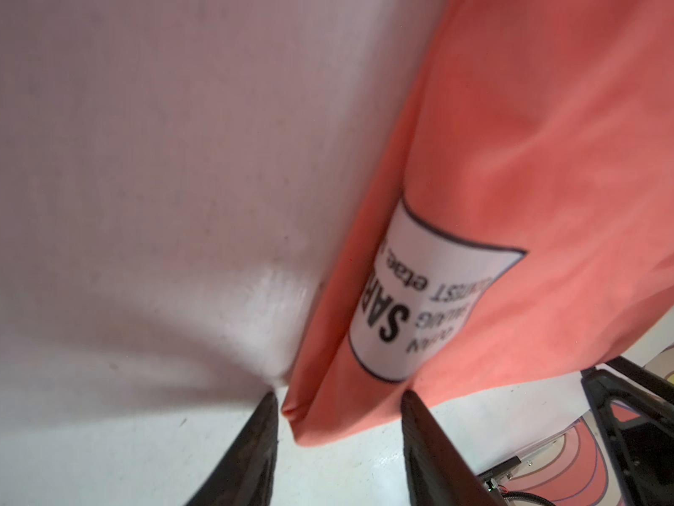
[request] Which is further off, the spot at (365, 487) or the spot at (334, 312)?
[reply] spot at (365, 487)
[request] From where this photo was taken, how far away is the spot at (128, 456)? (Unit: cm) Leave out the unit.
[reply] 8.5
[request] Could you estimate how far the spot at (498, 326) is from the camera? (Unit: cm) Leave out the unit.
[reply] 9.5
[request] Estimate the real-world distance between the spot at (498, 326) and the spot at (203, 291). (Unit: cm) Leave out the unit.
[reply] 9.1
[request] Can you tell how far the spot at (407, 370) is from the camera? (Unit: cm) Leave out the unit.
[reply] 6.4
